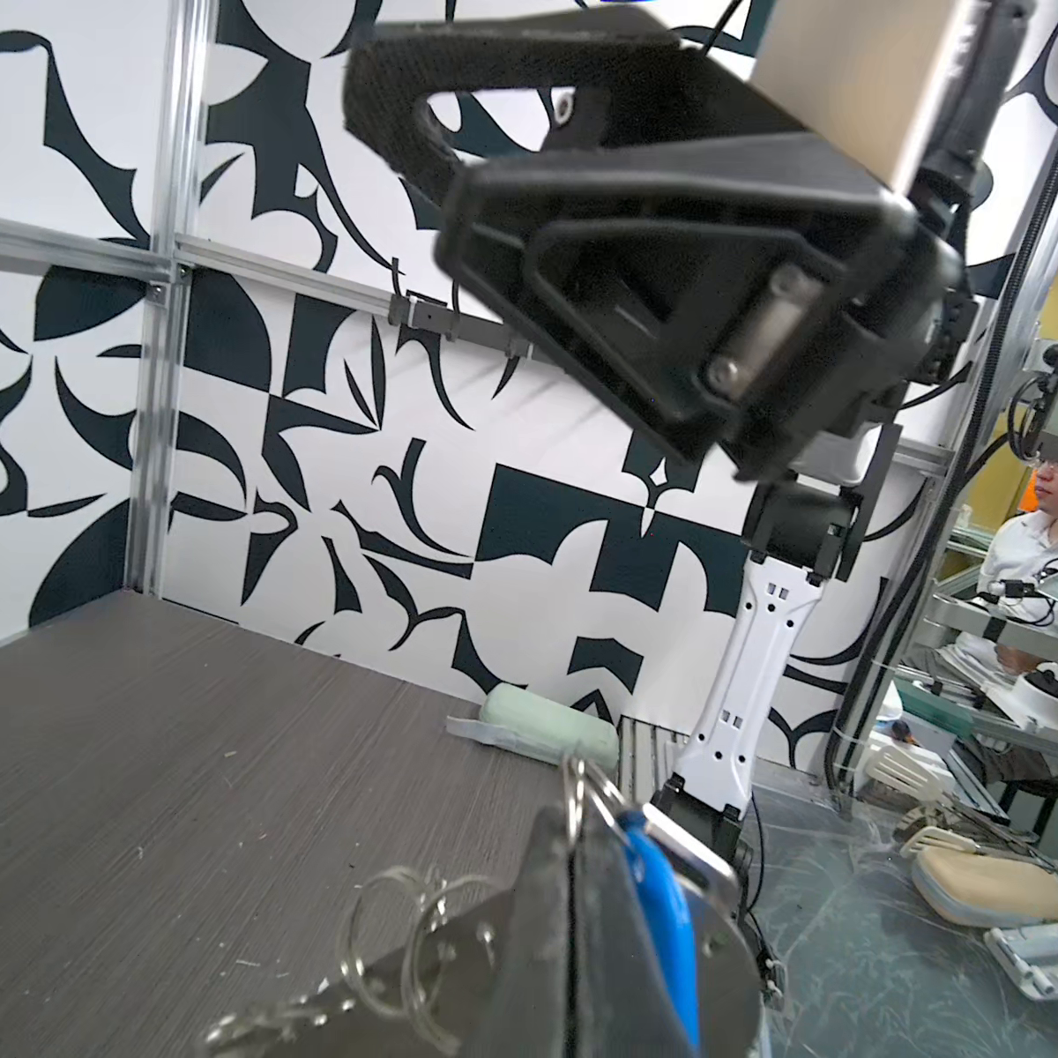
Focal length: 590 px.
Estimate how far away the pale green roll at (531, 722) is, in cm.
70.9
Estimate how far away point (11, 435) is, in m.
0.648
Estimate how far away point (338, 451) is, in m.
0.817
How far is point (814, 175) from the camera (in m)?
0.103
